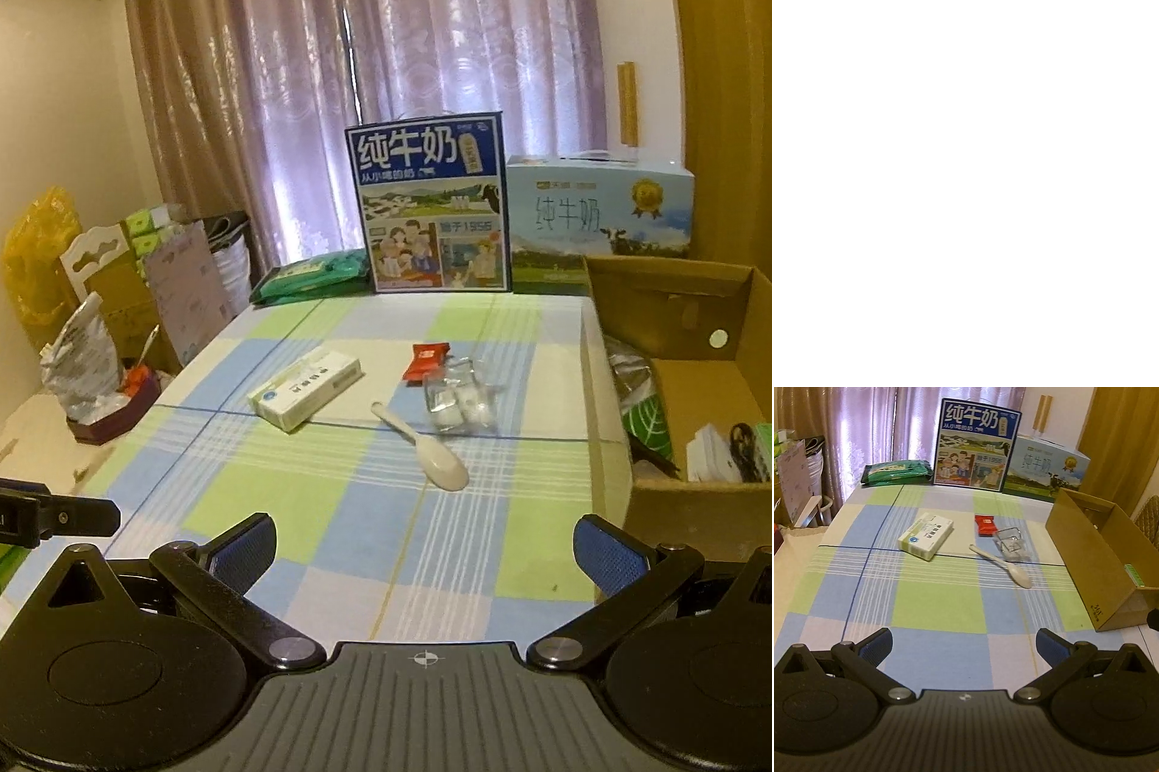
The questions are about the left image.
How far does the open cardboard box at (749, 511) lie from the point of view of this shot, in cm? 17.5
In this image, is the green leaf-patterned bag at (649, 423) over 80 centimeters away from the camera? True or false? false
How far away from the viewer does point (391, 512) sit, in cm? 37.6
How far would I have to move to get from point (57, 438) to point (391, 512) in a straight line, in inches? 48.4
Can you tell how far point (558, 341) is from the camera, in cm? 54.5
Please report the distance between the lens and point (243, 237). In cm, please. 166.7
